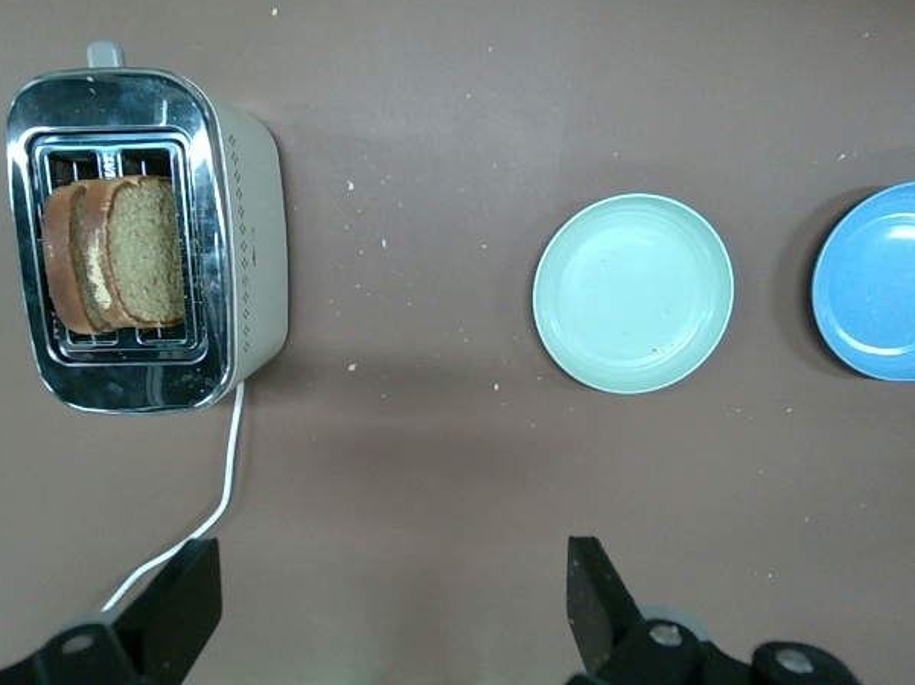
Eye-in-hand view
Prompt: In standard image coordinates, is the x value of the toaster greater than half the image width? Format: JSON
Response: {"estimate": "no"}

Prompt: To centre the toaster by trimming the frame, which side should I trim, left or right? Format: JSON
Response: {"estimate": "right"}

